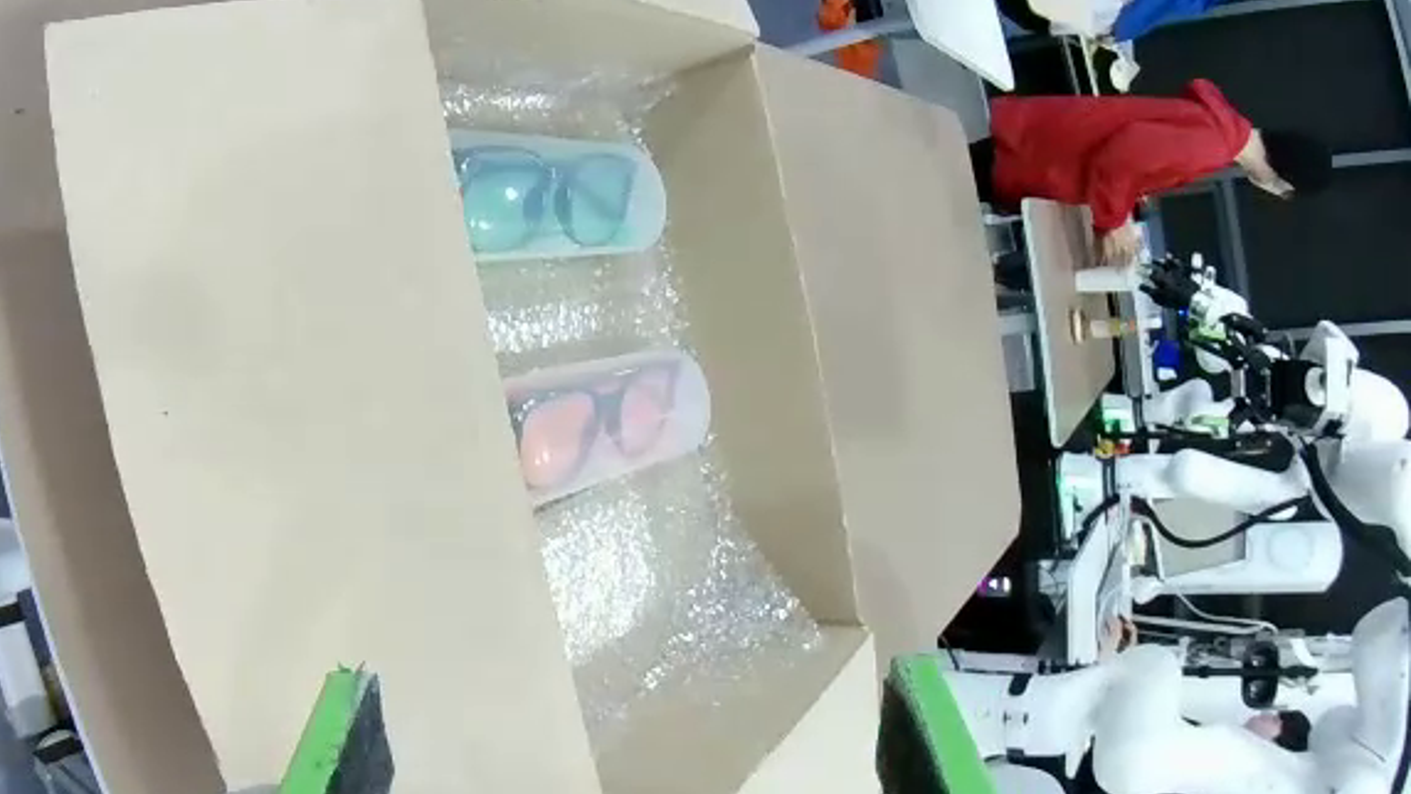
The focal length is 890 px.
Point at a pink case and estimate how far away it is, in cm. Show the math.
Location: (605, 417)
Opposite edges: (600, 361), (625, 474)
Span in the image = √((625 - 600)² + (474 - 361)²) = 116 px
Real span ≈ 6.5 cm
Distance from the camera = focal length · real span / span in the image = 890 · 6.5 / 116 = 49.9 cm
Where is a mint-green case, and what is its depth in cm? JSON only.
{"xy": [553, 193], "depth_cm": 45.5}
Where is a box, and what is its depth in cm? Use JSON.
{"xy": [252, 403], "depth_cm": 24.8}
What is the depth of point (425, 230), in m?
0.29
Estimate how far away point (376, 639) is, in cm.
26.8
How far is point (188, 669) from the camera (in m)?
0.23
